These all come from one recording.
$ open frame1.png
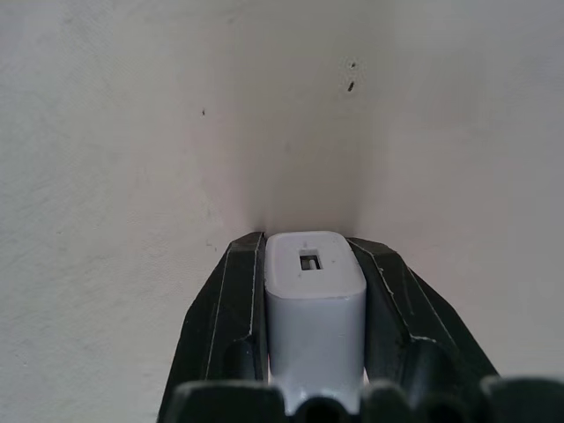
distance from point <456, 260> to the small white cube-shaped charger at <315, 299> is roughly 5.9 centimeters
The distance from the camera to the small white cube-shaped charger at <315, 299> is 7.2 centimeters.
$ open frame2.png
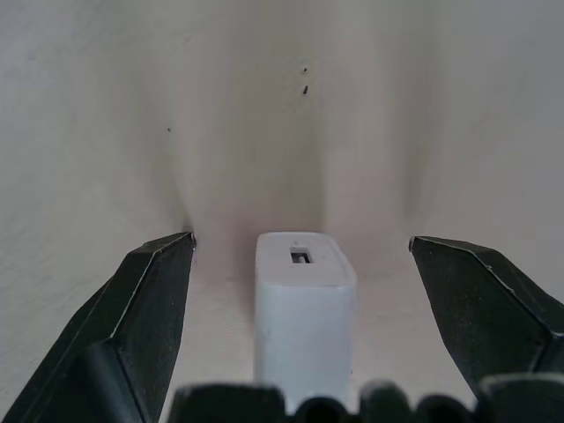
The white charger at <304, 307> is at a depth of 7.7 centimeters.
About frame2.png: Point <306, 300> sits 7.7 centimeters from the camera.
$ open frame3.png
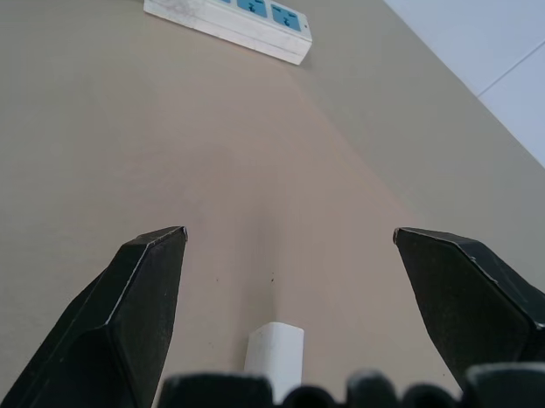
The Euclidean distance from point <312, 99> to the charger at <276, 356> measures 29.3 centimeters.
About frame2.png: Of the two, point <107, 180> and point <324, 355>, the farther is point <107, 180>.
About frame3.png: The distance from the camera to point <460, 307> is 7.4 centimeters.
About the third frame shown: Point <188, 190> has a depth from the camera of 24.9 centimeters.
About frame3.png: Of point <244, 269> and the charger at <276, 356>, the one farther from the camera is point <244, 269>.
